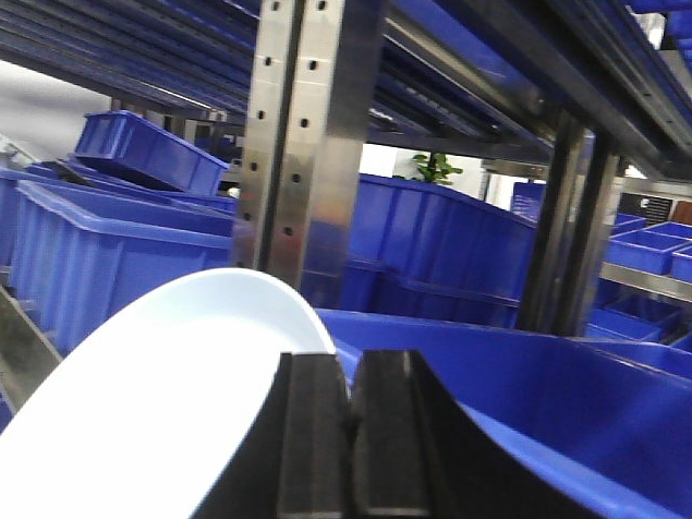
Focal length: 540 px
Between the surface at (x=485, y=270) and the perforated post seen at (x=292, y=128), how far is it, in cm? 63.2cm
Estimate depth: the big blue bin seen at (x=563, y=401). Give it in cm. 70.1cm
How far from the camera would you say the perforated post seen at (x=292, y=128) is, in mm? 502mm
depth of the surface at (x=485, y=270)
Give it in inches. 40.6in
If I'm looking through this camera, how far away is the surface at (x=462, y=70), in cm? 81.3cm
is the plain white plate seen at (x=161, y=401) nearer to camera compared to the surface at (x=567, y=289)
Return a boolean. true
